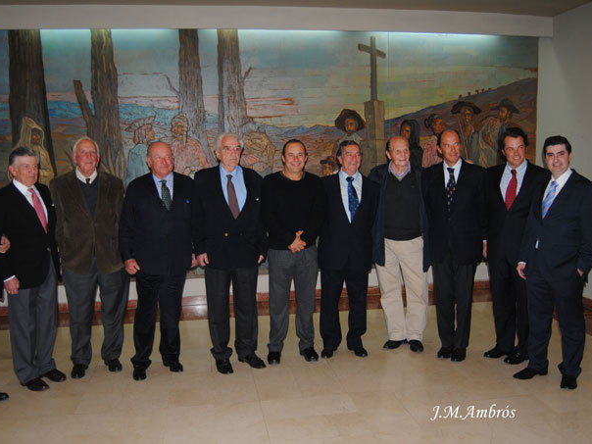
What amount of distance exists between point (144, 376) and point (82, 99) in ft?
11.6

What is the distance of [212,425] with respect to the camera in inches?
128

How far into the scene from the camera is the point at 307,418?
131 inches

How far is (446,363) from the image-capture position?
421 cm

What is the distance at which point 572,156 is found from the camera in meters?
6.27

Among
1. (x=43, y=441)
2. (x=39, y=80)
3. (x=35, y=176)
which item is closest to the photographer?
(x=43, y=441)

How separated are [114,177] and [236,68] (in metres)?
2.64

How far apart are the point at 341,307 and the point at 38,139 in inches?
161

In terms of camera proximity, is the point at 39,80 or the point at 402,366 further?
the point at 39,80

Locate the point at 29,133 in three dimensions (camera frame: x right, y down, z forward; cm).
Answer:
(-311, -103, 592)

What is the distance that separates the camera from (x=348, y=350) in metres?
4.54

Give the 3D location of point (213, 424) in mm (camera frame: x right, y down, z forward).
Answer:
(-537, 1316, 3269)

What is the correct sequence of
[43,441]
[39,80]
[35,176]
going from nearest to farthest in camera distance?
[43,441]
[35,176]
[39,80]

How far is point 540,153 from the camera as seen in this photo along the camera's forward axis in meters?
6.82

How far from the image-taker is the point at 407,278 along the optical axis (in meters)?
4.49

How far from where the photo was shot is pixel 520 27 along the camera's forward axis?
21.6ft

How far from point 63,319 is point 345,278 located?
11.5 ft

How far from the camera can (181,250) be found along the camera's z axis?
13.1ft

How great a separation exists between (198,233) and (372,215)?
1477mm

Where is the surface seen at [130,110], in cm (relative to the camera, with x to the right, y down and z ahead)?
(-198, -134, 605)

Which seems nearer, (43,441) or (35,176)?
(43,441)

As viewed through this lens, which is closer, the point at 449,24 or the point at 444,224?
the point at 444,224

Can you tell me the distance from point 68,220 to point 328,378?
2.40 m
